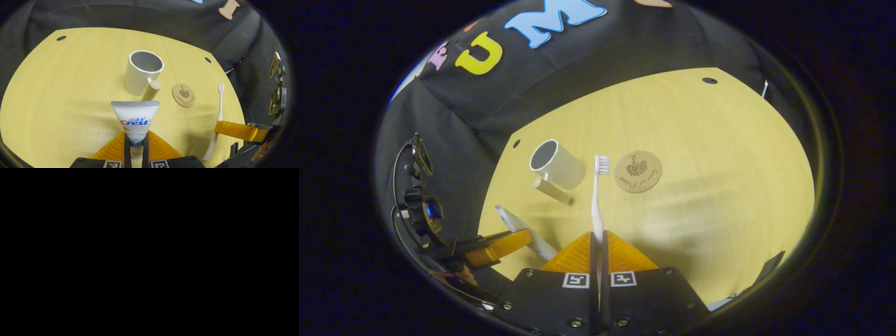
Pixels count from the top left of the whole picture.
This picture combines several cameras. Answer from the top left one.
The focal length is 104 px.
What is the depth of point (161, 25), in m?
0.520
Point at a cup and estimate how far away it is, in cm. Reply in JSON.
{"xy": [143, 71], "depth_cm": 20.8}
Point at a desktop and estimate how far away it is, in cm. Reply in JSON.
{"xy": [58, 100], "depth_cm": 22.0}
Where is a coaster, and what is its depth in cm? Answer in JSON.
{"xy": [184, 95], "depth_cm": 32.1}
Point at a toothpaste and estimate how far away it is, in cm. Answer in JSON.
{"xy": [135, 119], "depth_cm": 9.1}
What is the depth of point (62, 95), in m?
0.230
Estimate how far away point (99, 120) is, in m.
0.221
